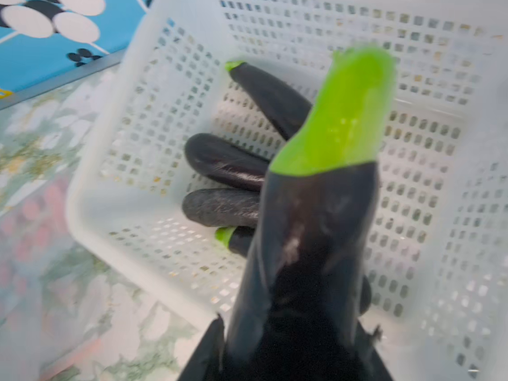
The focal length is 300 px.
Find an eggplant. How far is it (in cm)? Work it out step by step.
Location: (279, 101)
Edge pixels: (255, 103), (281, 80)
Size in the image = √((281 − 255)² + (103 − 80)²) = 35 px
Physical size ≈ 3.4 cm
Depth = focal length × physical size ÷ size in the image = 300 × 3.4 ÷ 35 = 29.1 cm
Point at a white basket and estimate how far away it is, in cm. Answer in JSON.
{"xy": [490, 138], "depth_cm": 23.2}
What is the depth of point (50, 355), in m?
0.360
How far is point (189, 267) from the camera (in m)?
0.255
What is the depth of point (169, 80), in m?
0.324
